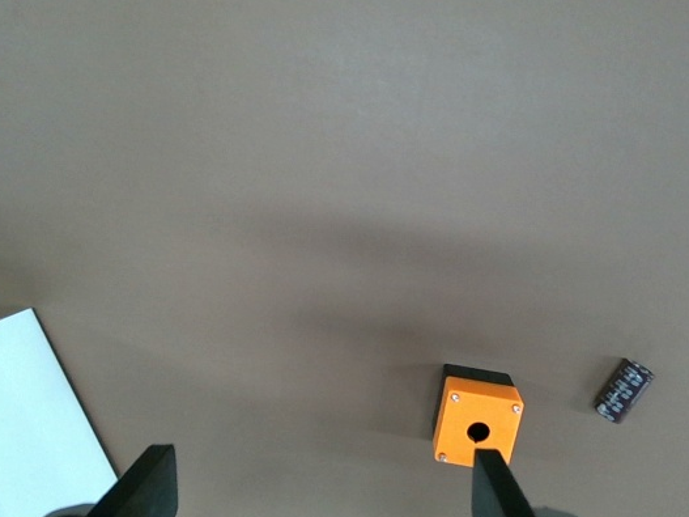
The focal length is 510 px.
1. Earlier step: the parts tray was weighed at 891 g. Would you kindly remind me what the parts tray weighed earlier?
891 g
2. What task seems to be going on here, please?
Possibly reaching for the orange block
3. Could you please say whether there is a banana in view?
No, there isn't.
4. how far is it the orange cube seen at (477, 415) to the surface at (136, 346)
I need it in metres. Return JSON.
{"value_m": 0.37}
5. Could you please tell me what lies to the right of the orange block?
A small dark cylinder with light markings
